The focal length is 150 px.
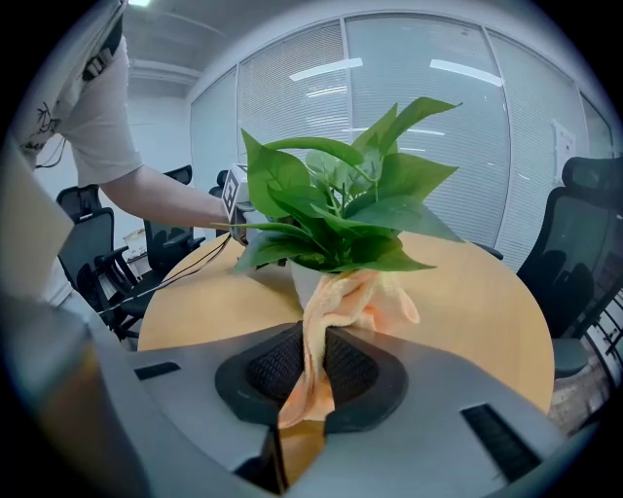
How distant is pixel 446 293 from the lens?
0.709 feet

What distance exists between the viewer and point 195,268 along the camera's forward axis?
0.322 meters

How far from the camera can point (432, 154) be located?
0.657 m

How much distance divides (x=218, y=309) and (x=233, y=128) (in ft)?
5.656

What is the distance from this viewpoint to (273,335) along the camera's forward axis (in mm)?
80

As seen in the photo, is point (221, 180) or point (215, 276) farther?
point (221, 180)

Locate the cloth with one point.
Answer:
(336, 311)

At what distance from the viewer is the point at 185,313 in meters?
0.197

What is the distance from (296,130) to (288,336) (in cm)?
127.1

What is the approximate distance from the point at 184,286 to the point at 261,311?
0.702ft

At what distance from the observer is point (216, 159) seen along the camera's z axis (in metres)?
1.358

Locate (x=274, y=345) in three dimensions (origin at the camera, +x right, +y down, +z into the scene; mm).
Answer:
(-21, 52, 68)

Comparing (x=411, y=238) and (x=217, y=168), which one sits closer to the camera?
(x=411, y=238)

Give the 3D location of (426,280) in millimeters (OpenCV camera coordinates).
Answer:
(235, 68, 259)

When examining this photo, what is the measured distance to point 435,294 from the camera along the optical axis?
22.0 cm

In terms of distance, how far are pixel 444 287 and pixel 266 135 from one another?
1465 mm

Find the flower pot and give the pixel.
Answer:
(305, 275)

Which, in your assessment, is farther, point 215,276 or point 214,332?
point 215,276

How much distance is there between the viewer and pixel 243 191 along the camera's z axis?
19.0cm
